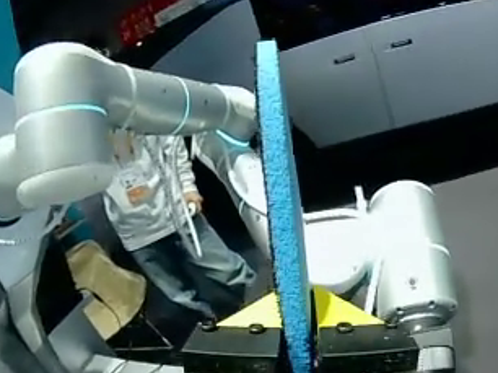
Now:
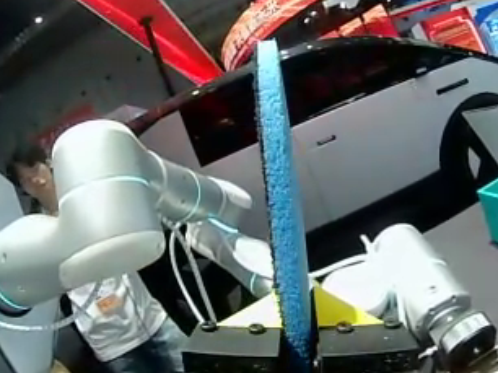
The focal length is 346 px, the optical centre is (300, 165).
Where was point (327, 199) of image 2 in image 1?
[395, 105]
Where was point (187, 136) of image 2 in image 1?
[255, 21]
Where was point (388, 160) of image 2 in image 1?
[464, 76]
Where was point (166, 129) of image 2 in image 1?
[234, 14]
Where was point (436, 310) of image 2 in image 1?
[407, 311]
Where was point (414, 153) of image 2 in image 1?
[490, 76]
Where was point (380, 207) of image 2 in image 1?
[448, 124]
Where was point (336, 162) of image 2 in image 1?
[409, 68]
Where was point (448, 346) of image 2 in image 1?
hidden
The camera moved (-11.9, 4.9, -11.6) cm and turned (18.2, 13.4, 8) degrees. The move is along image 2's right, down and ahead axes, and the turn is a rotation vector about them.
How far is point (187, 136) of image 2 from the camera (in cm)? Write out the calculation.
Same point in image 1: (255, 21)
Lens distortion: too large to triangulate
Depth by eye ≈ 271.5 cm
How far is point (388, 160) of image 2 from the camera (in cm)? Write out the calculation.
Same point in image 1: (464, 76)
Lens distortion: too large to triangulate
Depth by eye ≈ 269.9 cm
